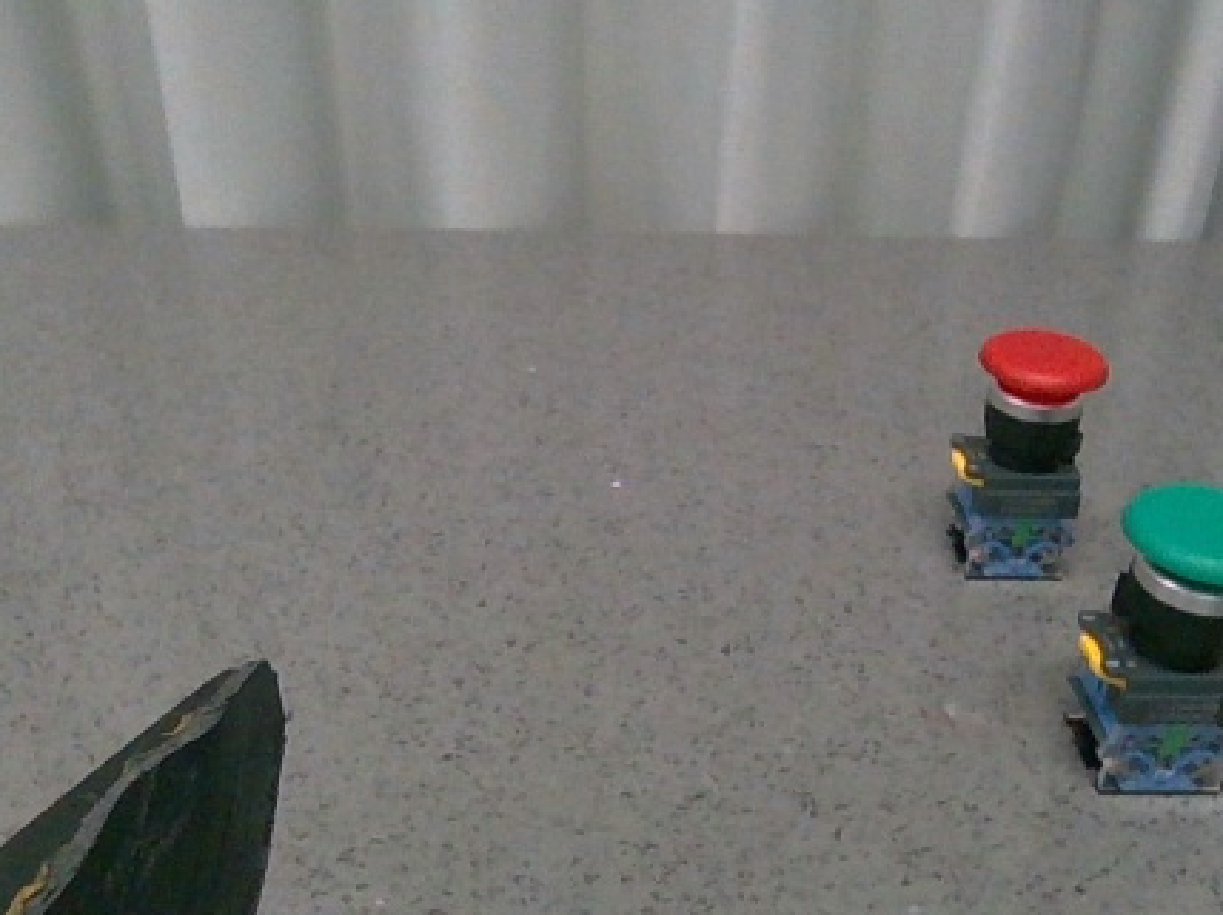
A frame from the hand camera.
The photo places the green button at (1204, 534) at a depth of 10.5 in.
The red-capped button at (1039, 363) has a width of 1.4 in.
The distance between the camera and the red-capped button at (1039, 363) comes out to 13.5 in.
